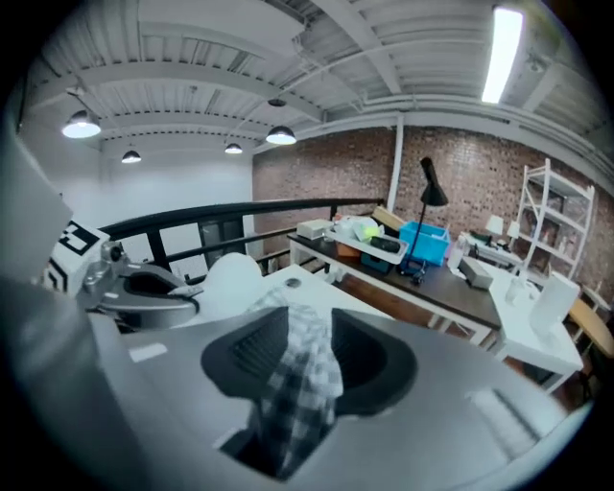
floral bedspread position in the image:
Not in this picture.
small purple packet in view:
No.
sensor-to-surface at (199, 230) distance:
4.8 m.
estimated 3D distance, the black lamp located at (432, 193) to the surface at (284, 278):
0.7 m.
